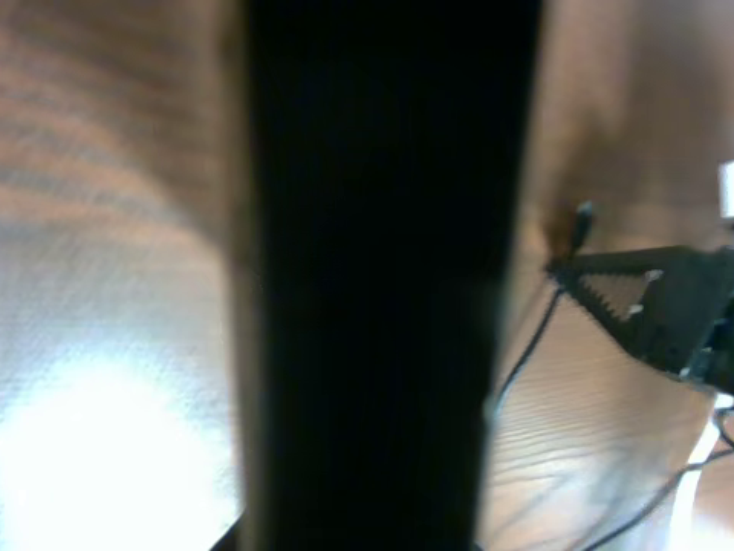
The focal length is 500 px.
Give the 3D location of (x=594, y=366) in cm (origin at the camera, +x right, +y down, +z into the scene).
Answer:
(17.7, 7.1, 39.3)

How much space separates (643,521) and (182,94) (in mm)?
577

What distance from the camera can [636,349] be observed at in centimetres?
25.2

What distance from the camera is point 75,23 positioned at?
0.549 feet

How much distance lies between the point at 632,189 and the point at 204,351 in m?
0.32

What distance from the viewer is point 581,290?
0.30 metres

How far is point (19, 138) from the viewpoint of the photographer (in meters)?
0.17

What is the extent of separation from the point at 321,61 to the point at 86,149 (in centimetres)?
10.0

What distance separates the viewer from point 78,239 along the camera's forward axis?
7.22 inches

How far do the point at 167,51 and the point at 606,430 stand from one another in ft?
1.41

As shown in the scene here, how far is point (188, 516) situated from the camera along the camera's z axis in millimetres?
236

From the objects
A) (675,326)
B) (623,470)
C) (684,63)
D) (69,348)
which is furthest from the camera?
(623,470)

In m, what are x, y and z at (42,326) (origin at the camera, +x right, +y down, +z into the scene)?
(-0.124, 0.019, 0.183)

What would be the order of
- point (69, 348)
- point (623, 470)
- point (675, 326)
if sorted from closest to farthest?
1. point (69, 348)
2. point (675, 326)
3. point (623, 470)

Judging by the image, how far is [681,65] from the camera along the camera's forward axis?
361 millimetres

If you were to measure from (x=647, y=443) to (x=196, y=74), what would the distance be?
497mm

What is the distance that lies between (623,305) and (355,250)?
15.7cm

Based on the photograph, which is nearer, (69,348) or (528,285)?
(69,348)

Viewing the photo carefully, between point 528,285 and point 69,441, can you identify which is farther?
point 528,285

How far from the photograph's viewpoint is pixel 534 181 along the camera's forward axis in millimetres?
308

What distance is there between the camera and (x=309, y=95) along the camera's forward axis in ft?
0.69

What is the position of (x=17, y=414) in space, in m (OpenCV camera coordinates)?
(-0.135, 0.053, 0.186)

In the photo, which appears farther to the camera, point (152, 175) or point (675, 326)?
point (675, 326)
